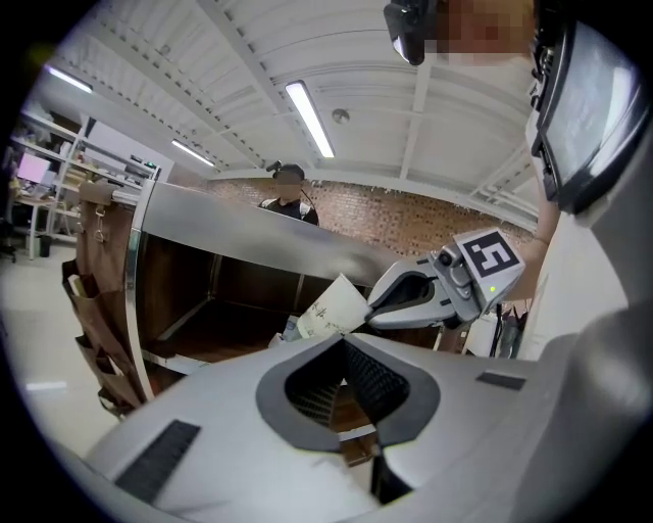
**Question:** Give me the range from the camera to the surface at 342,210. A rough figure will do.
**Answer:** Close to 2.3 m.

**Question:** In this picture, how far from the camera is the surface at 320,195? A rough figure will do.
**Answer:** About 2.4 m.

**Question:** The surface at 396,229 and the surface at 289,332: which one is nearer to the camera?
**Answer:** That's the surface at 289,332.

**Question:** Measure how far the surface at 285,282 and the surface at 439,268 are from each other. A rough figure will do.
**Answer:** About 0.6 m, straight-line.

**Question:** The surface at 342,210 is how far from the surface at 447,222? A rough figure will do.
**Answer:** About 1.6 m apart.

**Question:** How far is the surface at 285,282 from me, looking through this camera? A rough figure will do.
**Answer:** I'd estimate 0.6 m.

